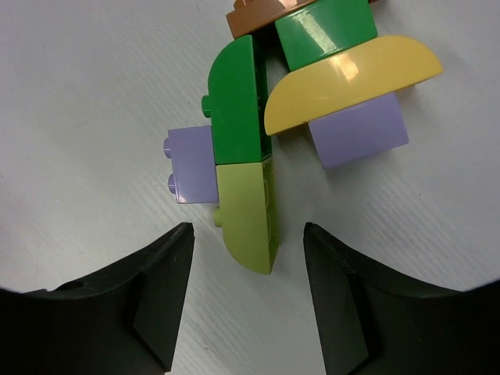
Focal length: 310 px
If someone accidentally deleted half the image and the yellow curved brick at (351, 82) vanished, which half went, right or left? Format: JSON -> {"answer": "right"}
With left and right reversed by mistake, which of the yellow curved brick at (351, 82) or the lilac brick at (191, 164) would be picked as 'the one on the right'? Format: JSON -> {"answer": "the lilac brick"}
